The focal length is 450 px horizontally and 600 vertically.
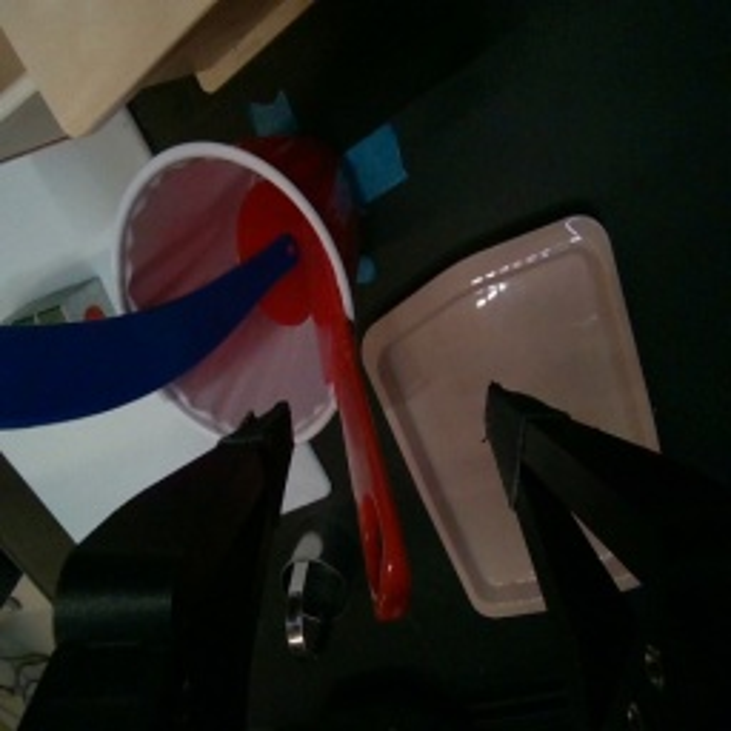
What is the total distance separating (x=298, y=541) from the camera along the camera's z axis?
1.212ft

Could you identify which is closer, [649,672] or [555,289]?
[649,672]

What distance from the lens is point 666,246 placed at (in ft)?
0.78

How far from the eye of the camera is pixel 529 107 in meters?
0.22

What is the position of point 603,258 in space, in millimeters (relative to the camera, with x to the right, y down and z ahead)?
(123, -42, 232)

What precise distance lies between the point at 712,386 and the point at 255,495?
0.919 ft

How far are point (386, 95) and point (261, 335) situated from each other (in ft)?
0.38

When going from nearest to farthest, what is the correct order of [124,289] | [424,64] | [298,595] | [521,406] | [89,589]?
[89,589] < [521,406] < [124,289] < [424,64] < [298,595]

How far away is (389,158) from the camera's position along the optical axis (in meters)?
0.24

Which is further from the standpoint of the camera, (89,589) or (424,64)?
(424,64)

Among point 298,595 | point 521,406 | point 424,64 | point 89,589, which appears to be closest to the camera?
point 89,589

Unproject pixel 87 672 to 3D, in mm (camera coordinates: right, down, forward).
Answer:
(-43, 35, 68)

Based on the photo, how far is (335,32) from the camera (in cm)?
22.5

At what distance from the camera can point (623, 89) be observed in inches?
8.41

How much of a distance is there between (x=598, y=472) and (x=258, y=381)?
151 millimetres

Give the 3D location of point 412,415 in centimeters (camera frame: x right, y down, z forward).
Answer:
(3.0, 2.5, 30.2)

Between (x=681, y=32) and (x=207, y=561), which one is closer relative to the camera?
(x=207, y=561)

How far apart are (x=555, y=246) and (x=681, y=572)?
19.1cm

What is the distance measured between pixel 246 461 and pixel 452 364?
19.8 centimetres

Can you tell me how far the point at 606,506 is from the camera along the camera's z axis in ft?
0.27

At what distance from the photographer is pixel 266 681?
478 millimetres

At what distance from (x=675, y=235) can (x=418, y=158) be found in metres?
0.14

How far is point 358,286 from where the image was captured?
27.8cm
